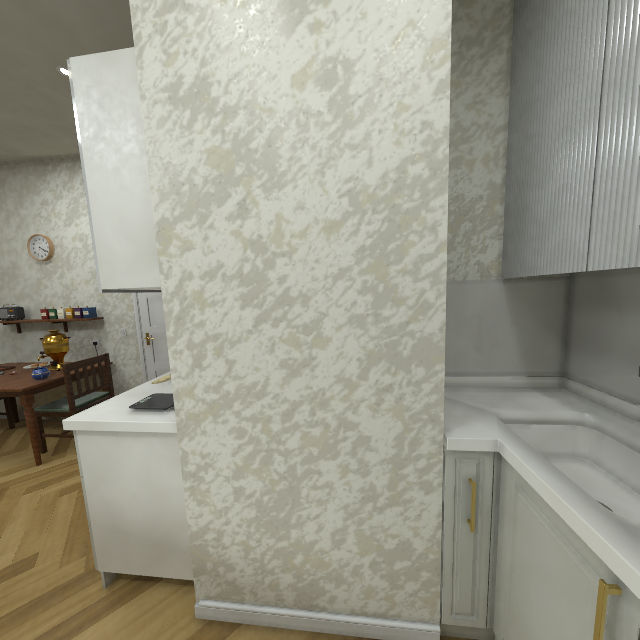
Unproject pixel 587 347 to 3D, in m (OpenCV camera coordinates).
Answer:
(1.252, 0.129, 1.129)

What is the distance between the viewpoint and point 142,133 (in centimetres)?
93.6

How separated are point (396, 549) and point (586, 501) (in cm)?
70.4

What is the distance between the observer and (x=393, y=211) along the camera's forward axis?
0.831 meters

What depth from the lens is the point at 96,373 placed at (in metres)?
2.718

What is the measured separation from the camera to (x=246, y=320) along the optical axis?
3.056 feet

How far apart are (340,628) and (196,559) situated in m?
0.688

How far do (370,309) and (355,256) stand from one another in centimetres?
19.8

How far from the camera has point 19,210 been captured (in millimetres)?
2777

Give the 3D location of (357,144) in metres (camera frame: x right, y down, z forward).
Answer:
(0.127, -0.595, 0.818)

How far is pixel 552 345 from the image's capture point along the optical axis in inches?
49.25

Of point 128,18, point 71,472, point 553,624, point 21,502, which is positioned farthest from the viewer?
point 71,472

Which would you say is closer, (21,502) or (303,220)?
(303,220)

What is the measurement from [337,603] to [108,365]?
115.84 inches

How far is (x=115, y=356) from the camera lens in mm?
2865

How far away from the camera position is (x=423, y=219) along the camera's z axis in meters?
0.824

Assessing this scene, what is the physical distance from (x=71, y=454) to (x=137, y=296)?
5.441 ft

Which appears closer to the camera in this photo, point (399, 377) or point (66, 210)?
point (399, 377)

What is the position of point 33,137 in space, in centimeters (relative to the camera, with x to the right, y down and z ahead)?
(-273.2, -174.0, 230.1)

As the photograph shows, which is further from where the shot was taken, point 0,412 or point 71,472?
point 0,412

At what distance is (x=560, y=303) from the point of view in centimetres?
122.4

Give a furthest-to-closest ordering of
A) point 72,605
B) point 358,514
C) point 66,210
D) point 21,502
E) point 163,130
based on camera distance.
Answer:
1. point 66,210
2. point 21,502
3. point 72,605
4. point 358,514
5. point 163,130

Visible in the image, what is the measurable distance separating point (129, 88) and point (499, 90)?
161.6 centimetres
